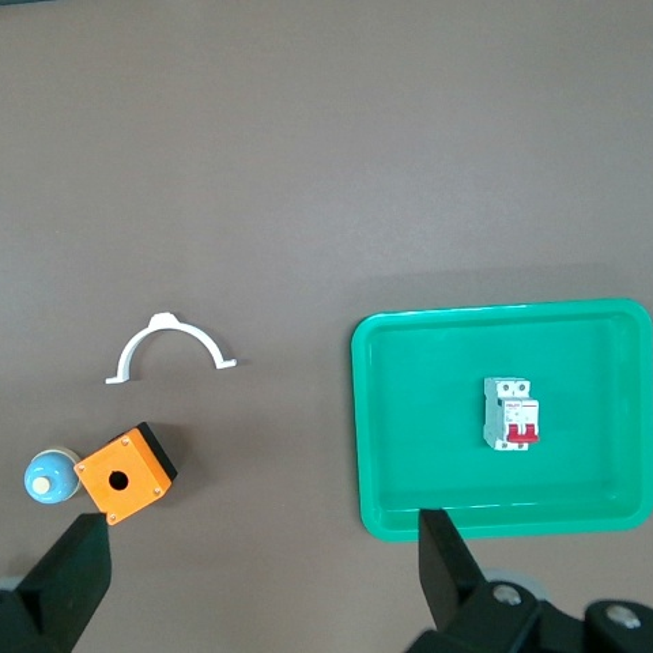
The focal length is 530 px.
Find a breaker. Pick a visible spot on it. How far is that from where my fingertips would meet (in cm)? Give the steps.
Where the fingertips would meet: pixel (263, 520), depth ≈ 16.4 cm
Breaker: pixel (510, 429), depth ≈ 54.5 cm
Forward = object depth - fingertip depth = 54.5 - 16.4 = 38.1 cm
Right of the fingertips ≈ 23.1 cm
Down from the fingertips ≈ 4.5 cm
Total distance = sqrt(forward^2 + right^2 + down^2) = sqrt(38.1^2 + 23.1^2 + 4.5^2) = 44.8 cm
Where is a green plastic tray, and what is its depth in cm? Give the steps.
Pixel: (423, 363)
Opposite edges: (500, 306), (512, 535)
Size in pixels = sqrt((512 - 500)^2 + (535 - 306)^2) = 229 px
Physical size ≈ 26.6 cm
Depth = focal length * physical size / size in pixels = 530 * 26.6 / 229 = 61.6 cm
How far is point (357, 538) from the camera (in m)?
0.632
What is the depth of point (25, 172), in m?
0.609
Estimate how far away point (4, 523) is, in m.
0.643
